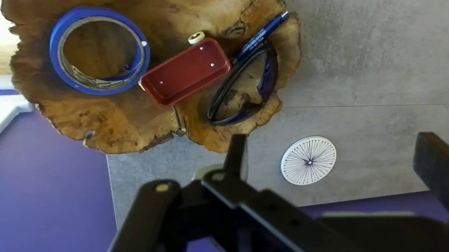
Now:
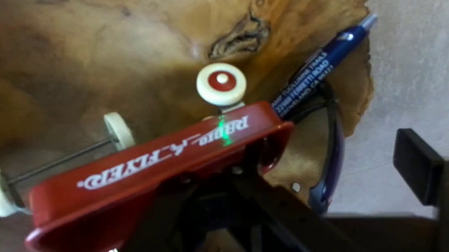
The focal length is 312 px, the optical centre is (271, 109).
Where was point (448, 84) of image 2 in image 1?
[384, 63]
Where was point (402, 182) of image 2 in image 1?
[349, 121]
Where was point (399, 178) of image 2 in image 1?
[347, 118]
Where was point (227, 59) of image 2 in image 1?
[231, 36]
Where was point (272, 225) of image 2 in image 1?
on the gripper
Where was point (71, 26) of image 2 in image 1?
[179, 19]
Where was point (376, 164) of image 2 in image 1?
[328, 105]
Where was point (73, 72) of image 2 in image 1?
[178, 36]
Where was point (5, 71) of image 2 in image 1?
[157, 33]
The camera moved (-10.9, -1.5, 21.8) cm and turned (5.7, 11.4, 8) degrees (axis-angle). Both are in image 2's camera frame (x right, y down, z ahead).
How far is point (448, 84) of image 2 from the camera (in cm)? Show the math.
In image 1: (384, 63)
Lens distortion: small
With the camera's turn undone = (384, 63) rotated by (-5.7, -11.4, -8) degrees = (312, 86)
Disparity in x = 312 − 448 = -136 px
Pixels from centre = 312 − 271 = 41 px
Depth = (focal length × move right − pixels from centre × move ahead) ÷ disparity = (312 × (-10.9) − 41 × 21.8) ÷ (-136) = (-3400.8 − 893.8) ÷ (-136) = -4294.6 ÷ (-136) = 31.6 cm
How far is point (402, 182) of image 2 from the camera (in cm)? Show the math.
In image 1: (349, 121)
Lens distortion: small
With the camera's turn undone = (349, 121) rotated by (-5.7, -11.4, -8) degrees = (289, 145)
Disparity in x = 289 − 402 = -113 px
Pixels from centre = 289 − 271 = 18 px
Depth = (focal length × move right − pixels from centre × move ahead) ÷ disparity = (312 × (-10.9) − 18 × 21.8) ÷ (-113) = (-3400.8 − 392.4) ÷ (-113) = -3793.2 ÷ (-113) = 33.6 cm
